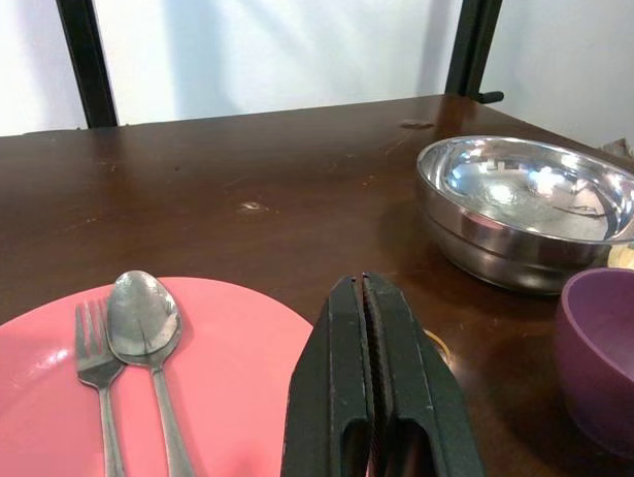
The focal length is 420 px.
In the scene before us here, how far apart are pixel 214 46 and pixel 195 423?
0.81 m

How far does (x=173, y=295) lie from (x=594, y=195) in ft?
1.08

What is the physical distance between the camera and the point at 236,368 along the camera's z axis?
0.717ft

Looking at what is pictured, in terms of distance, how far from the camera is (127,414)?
196mm

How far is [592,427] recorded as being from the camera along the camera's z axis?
198 millimetres

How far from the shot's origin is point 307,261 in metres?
0.32

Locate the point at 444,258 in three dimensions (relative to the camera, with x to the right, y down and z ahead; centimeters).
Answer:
(10.0, 1.6, 32.5)

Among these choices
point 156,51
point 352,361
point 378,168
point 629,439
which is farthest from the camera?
point 156,51

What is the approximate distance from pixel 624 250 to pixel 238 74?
0.82 meters

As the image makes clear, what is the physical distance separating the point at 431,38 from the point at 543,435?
103.3cm

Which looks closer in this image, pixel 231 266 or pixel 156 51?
pixel 231 266

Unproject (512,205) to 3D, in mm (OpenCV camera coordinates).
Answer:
(160, -26, 336)

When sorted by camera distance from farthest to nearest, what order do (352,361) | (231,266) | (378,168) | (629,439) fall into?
(378,168) → (231,266) → (629,439) → (352,361)

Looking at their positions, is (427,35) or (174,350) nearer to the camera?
(174,350)

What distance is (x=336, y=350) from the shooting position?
75mm

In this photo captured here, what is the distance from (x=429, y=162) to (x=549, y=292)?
5.08 inches

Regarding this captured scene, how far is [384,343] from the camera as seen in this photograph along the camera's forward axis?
77 millimetres

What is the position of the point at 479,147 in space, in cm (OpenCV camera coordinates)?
(14.3, -8.0, 36.2)

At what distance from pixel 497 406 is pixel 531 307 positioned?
91 mm

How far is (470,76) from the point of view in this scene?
3.271ft

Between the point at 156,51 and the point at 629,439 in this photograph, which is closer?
the point at 629,439

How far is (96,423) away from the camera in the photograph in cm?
19.1

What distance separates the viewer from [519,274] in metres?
0.28
